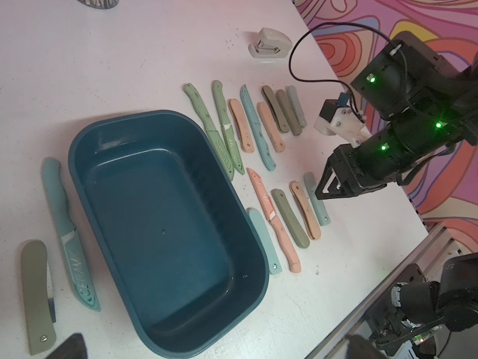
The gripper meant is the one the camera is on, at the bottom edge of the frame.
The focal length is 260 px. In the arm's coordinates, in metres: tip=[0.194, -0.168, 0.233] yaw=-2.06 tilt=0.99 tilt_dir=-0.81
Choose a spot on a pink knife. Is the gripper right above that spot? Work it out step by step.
Pink knife: at (295, 267)
Spot straight below the gripper: (122, 340)
Error right in the picture ≈ 0.235 m
Error up in the picture ≈ 0.091 m
Picture right, in the arm's axes = (cos(yaw), sin(yaw)) = (cos(-2.06), sin(-2.06)) = (-0.470, -0.883)
Picture up, in the arm's axes = (-sin(yaw), cos(yaw)) = (0.883, -0.470)
Move = error right × picture right + error up × picture up = 0.235 × (-0.470, -0.883) + 0.091 × (0.883, -0.470) = (-0.030, -0.250) m
New position = tip + move = (0.194, -0.168) + (-0.030, -0.250) = (0.164, -0.418) m
Length of the move = √((-0.030)² + (-0.250)²) = 0.252 m
Lined up (within 0.02 m)? 0.252 ≥ 0.02, so no
